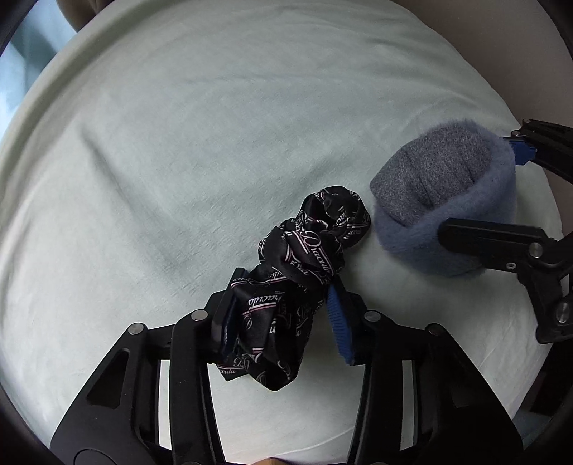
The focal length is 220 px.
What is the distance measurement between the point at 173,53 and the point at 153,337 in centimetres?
19.7

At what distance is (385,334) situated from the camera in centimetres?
6.2

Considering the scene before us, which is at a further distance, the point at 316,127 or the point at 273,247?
the point at 316,127

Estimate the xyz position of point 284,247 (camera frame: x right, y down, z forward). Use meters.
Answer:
(-0.001, 0.011, 0.088)

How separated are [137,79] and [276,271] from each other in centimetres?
18.3

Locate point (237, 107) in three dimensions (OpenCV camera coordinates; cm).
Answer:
(-3.0, -6.9, 12.1)

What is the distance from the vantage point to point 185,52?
4.93 inches

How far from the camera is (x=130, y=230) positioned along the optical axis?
4.30 inches

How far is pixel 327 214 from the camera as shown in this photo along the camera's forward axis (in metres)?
0.099

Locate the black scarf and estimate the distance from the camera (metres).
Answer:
(286, 285), 0.082 metres

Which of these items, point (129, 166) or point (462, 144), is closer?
point (462, 144)

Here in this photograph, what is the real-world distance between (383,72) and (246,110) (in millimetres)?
109

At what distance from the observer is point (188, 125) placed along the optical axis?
118 mm

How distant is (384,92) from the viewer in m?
0.126

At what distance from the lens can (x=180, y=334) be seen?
0.060 metres

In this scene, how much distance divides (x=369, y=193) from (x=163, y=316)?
0.138 meters

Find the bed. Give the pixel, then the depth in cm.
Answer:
(179, 143), 11.7 cm

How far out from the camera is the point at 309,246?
8.5 cm

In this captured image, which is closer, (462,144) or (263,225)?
(462,144)
